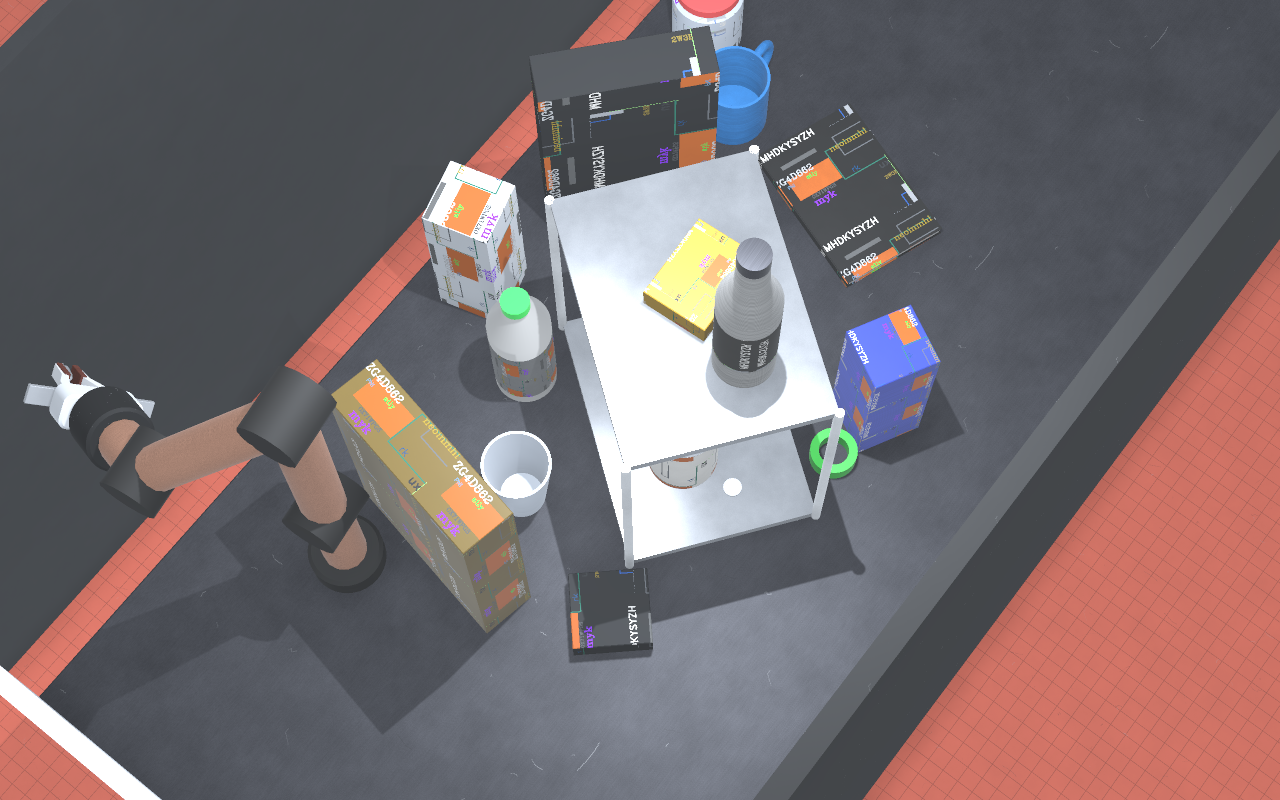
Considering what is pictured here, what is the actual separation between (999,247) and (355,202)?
105.5 cm

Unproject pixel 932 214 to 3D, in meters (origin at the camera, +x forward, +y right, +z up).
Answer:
(2.359, 0.324, 0.206)

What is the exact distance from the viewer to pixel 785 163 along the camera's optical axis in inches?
93.25

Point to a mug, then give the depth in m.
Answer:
[743, 92], 2.409 m

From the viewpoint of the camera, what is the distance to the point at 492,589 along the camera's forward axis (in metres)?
2.082

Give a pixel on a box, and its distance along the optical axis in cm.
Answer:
(474, 238), 212.1 cm

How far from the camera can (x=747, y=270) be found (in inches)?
68.64

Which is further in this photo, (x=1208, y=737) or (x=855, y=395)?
(x=1208, y=737)

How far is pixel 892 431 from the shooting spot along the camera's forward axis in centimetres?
224.3

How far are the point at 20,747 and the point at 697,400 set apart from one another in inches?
57.48

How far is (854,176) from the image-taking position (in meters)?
2.362

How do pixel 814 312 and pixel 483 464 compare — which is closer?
pixel 483 464

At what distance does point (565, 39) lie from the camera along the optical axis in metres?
3.317

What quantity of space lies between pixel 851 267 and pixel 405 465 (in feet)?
2.021

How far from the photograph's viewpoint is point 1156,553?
3.061m

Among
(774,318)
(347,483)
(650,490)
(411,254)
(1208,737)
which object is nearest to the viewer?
(774,318)

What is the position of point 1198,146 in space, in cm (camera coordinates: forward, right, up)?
(238.6, 62.6, 28.4)

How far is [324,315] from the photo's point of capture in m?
3.183

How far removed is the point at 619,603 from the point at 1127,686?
1098 millimetres
